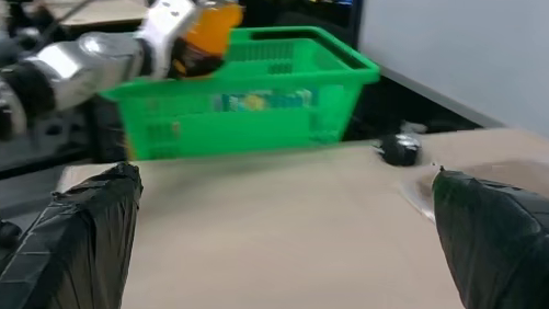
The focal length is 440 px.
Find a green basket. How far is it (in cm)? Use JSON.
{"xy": [279, 65], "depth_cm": 85.1}
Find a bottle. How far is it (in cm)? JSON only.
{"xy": [198, 54], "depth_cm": 55.6}
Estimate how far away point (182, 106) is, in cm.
60.9
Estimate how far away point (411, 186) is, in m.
0.557
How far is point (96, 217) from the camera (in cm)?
7.4
